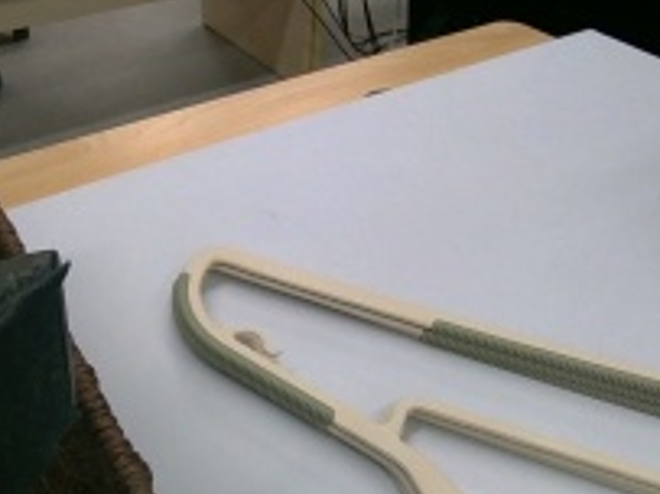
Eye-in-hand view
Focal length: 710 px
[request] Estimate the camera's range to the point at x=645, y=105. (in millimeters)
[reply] 590 mm
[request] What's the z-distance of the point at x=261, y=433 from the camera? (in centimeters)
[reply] 31.6 cm
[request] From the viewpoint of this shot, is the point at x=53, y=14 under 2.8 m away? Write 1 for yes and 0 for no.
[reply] 1
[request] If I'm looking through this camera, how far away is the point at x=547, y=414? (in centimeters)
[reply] 33.6 cm
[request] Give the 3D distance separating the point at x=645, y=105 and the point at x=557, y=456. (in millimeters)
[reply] 383 mm
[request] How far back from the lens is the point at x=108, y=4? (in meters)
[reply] 1.461 m
